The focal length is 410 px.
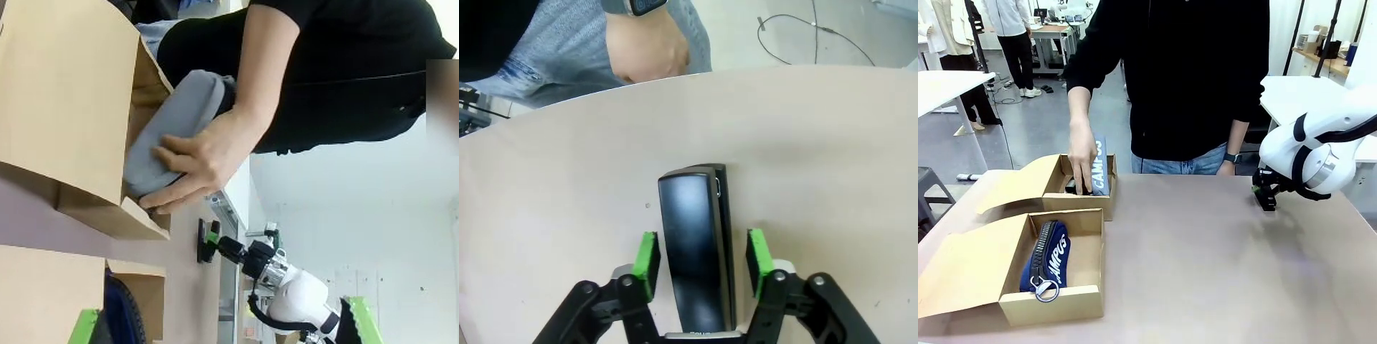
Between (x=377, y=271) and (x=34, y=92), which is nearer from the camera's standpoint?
(x=34, y=92)

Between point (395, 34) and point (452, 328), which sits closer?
point (395, 34)

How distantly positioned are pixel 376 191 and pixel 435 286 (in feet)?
3.35

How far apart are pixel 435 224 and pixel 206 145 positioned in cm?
362.0

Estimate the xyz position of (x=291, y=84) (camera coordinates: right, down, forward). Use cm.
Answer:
(12.4, -17.3, 79.9)

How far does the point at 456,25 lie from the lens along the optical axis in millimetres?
2421

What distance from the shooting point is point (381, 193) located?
358.0cm

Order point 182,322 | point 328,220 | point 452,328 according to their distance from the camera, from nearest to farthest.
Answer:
point 182,322
point 452,328
point 328,220

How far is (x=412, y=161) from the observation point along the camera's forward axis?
3.20 m

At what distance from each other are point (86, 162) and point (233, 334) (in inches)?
70.59

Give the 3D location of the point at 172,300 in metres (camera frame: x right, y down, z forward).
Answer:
(-0.120, 0.270, 0.838)

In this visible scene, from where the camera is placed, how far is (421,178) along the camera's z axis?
3366 mm

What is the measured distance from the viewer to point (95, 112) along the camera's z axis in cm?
43.2

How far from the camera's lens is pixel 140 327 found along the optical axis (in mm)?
443

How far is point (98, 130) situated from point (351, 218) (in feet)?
11.55

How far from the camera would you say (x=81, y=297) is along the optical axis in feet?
1.21

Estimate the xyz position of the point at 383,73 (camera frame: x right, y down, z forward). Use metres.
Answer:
(0.292, -0.190, 0.737)

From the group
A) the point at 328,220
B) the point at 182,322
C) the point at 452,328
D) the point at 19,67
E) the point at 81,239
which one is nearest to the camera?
the point at 19,67

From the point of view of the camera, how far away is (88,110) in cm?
42.3

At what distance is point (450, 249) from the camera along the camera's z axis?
3362 mm

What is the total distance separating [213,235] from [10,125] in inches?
33.47

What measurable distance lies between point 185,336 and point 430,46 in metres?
0.81
